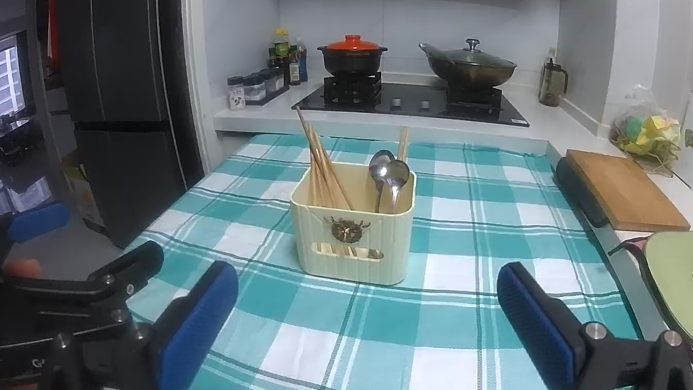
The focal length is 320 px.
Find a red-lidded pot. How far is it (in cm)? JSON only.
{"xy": [347, 57], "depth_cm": 101.6}
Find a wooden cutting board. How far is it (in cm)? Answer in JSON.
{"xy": [631, 199], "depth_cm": 45.0}
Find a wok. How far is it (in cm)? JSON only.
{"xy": [473, 69], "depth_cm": 89.9}
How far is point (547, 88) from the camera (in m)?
1.117
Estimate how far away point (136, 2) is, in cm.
74.2
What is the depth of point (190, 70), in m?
0.811
